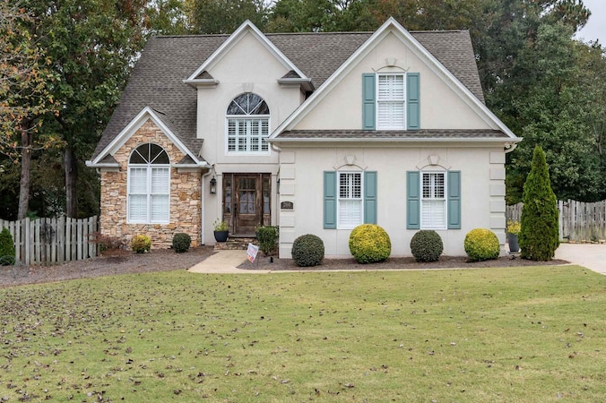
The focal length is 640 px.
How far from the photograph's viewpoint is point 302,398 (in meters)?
6.48

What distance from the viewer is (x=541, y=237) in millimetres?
17146

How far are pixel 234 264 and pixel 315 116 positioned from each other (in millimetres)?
4959

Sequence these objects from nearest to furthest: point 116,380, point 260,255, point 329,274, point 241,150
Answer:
point 116,380, point 329,274, point 260,255, point 241,150

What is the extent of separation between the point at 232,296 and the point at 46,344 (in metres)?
4.38

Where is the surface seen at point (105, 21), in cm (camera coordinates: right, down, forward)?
(-788, -720, 2513)

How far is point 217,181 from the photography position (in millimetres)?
23202

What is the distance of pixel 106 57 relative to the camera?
2630cm

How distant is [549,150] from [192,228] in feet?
55.3

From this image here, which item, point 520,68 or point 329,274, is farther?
point 520,68

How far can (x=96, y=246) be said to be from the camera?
2220 centimetres

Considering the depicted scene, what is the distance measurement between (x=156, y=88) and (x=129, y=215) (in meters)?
5.64

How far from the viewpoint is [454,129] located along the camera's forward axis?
1861 cm

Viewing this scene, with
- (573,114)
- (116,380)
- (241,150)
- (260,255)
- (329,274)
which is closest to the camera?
(116,380)

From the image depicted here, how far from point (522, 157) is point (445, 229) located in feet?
41.9

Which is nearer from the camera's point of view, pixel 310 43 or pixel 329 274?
pixel 329 274

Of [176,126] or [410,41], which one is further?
[176,126]

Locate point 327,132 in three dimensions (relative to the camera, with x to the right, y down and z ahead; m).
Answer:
(0.73, -2.05, 18.68)

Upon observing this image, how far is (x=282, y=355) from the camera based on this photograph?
8.11 m

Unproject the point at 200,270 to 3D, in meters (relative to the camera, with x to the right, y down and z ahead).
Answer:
(-2.80, 1.86, 17.58)

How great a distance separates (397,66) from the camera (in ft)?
61.8

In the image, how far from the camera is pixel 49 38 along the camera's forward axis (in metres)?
24.7

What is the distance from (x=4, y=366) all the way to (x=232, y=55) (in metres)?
17.0
